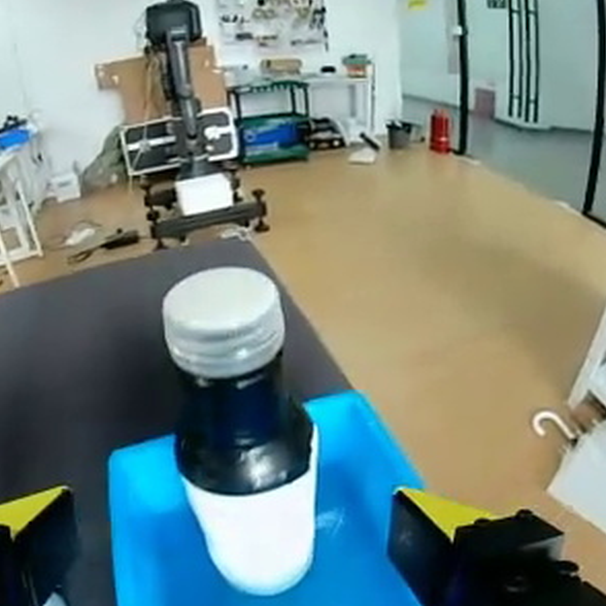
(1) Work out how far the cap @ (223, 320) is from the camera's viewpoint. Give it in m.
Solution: 0.134
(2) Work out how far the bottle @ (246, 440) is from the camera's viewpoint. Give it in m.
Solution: 0.162
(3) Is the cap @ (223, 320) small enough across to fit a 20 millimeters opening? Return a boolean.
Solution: false
